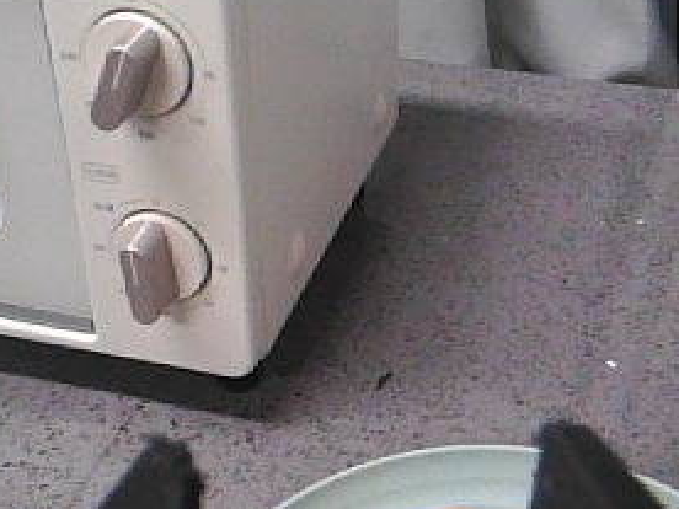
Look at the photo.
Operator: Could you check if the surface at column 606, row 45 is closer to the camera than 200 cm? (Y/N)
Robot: Y
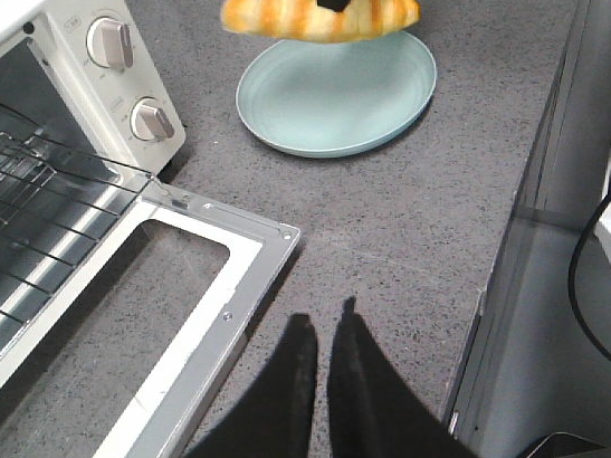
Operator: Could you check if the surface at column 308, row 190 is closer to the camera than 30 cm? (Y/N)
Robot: N
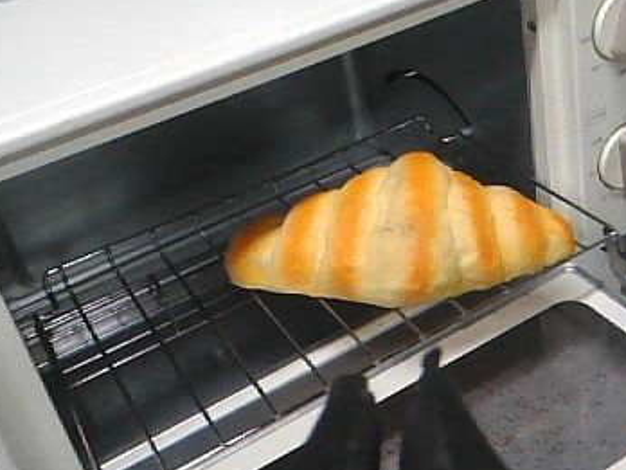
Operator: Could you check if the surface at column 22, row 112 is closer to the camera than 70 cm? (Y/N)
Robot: Y
